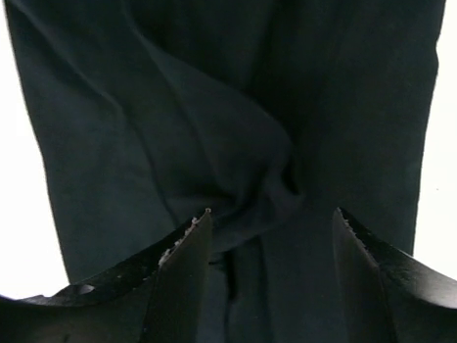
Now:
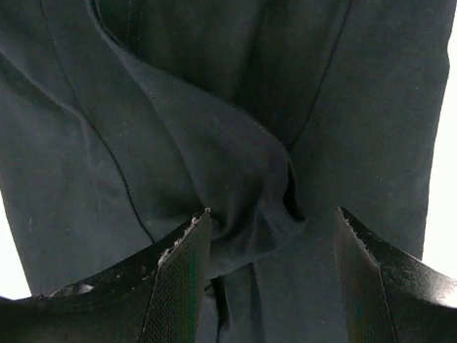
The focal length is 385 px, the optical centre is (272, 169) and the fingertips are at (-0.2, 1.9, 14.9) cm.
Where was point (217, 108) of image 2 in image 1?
[231, 97]
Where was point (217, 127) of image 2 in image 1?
[231, 115]
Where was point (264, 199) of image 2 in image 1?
[272, 179]
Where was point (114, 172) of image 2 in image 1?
[142, 155]
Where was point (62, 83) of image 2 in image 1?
[102, 75]
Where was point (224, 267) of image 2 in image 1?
[234, 240]
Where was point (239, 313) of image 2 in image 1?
[247, 285]
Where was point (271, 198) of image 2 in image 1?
[278, 178]
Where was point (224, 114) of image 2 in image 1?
[237, 103]
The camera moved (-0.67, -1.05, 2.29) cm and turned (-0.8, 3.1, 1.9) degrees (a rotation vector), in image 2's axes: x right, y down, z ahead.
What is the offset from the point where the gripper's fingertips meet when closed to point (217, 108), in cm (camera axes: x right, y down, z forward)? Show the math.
In image 1: (231, 97)
Lens distortion: small
With the camera's turn undone = (231, 97) rotated by (0.8, -3.1, -1.9) degrees = (207, 93)
Shift in y = 93 - 108 = -15 px
Pixels from centre = 93 - 169 = -76 px
Depth = (focal length × move down - pixels from centre × move ahead) / shift = (385 × (-1.05) - (-76) × 2.29) / (-15) = (-404.25 - (-174.04)) / (-15) = -230.21 / (-15) = 15.3 cm
Right of the camera = (x - centre x) × depth / focal length = (217 - 272) × 15.3 / 385 = -2.2 cm
Down from the camera = (y - centre y) × depth / focal length = (108 - 169) × 15.3 / 385 = -2.4 cm
From the fingertips = (right, down, depth) - fingertips = (-2.2, -2.4, 15.3) - (-0.2, 1.9, 14.9) = (-2.0, -4.3, 0.4) cm
If I closed now, would that point be between the fingertips? no
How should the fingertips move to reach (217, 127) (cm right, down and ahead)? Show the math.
In image 1: (231, 115)
Lens distortion: small
With the camera's turn undone = (231, 115) rotated by (0.8, -3.1, -1.9) degrees = (208, 111)
Shift in y = 111 - 127 = -16 px
Pixels from centre = 111 - 169 = -58 px
Depth = (focal length × move down - pixels from centre × move ahead) / shift = (385 × (-1.05) - (-58) × 2.29) / (-16) = (-404.25 - (-132.82)) / (-16) = -271.43 / (-16) = 17.0 cm
Right of the camera = (x - centre x) × depth / focal length = (217 - 272) × 17.0 / 385 = -2.4 cm
Down from the camera = (y - centre y) × depth / focal length = (127 - 169) × 17.0 / 385 = -1.9 cm
From the fingertips = (right, down, depth) - fingertips = (-2.4, -1.9, 17.0) - (-0.2, 1.9, 14.9) = (-2.2, -3.8, 2.1) cm
If I closed now, would that point be between the fingertips? no
